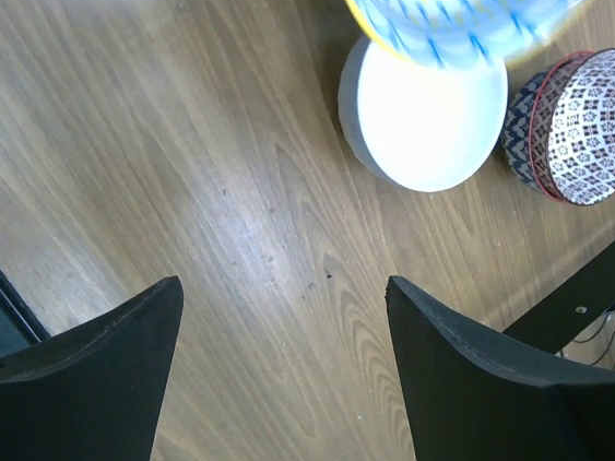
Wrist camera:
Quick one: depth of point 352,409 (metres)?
roughly 0.369 metres

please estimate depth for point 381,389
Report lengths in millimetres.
roughly 379 millimetres

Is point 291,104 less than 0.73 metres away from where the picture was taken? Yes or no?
yes

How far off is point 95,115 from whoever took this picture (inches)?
roughly 9.7 inches

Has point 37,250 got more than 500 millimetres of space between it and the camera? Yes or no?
no

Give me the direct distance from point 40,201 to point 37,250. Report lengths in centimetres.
roughly 2.9 centimetres

